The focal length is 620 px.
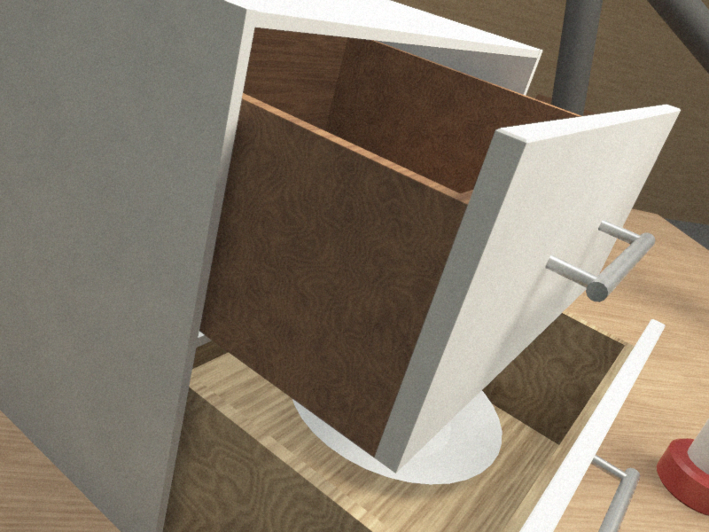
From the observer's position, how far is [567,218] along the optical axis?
326mm

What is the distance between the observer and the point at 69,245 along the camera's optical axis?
1.207 ft

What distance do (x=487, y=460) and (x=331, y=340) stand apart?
303 millimetres

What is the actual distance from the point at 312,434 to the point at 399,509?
0.096m

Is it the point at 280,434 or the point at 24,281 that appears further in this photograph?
the point at 280,434

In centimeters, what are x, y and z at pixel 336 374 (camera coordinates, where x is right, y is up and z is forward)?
(-0.8, -5.0, 28.7)

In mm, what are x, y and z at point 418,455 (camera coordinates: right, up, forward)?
(55, -162, 534)

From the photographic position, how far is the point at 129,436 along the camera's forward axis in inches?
14.91

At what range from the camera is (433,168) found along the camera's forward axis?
613mm

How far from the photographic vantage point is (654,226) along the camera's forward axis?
146.1 centimetres

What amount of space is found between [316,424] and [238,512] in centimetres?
16.6

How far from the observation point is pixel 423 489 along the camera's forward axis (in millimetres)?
505

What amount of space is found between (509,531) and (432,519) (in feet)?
0.564

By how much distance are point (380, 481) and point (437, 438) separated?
81mm

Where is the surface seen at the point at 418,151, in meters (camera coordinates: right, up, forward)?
(0.064, 0.114, 0.618)

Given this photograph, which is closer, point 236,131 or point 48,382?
point 236,131

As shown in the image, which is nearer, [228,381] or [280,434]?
[280,434]

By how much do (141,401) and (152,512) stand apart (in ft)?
0.251

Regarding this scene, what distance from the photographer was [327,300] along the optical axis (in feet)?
0.917

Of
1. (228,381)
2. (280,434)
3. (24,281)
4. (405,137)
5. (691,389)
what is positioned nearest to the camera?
(24,281)

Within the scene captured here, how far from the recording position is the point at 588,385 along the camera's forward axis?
575 millimetres

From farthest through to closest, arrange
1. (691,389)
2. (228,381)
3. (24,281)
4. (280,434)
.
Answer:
(691,389), (228,381), (280,434), (24,281)

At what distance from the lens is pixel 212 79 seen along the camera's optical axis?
0.273m
